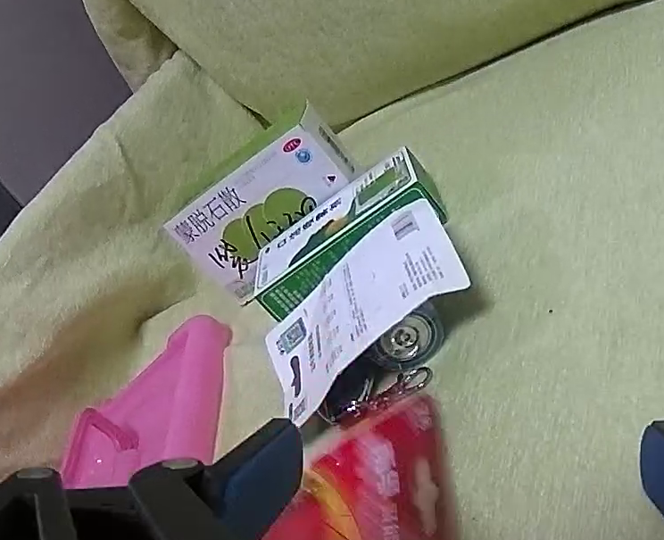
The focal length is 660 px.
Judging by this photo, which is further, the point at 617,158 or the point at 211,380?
the point at 211,380

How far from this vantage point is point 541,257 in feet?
0.888

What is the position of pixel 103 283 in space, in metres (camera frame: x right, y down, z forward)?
(-0.195, 0.011, 0.541)

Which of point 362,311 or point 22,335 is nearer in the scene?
point 362,311

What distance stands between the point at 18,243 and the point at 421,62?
0.359 m

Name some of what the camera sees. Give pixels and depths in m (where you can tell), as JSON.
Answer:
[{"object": "keychain", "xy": [385, 393]}, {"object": "white receipt", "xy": [358, 295], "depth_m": 0.287}, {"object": "pink tray", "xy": [162, 411]}]

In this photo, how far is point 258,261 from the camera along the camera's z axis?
43.4 centimetres

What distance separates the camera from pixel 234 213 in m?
0.413

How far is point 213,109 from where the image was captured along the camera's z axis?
2.217 ft

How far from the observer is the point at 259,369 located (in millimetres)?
362

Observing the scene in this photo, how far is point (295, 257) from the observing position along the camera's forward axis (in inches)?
14.51

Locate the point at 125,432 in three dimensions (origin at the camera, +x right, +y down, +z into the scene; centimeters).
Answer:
(-14.3, 10.8, 42.8)

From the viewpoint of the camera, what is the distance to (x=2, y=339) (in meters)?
0.462

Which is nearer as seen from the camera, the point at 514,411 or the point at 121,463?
the point at 514,411

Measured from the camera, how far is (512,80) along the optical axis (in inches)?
17.23

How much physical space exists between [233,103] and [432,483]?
558mm

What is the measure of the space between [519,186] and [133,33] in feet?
1.650

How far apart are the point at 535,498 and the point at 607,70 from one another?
0.270 meters
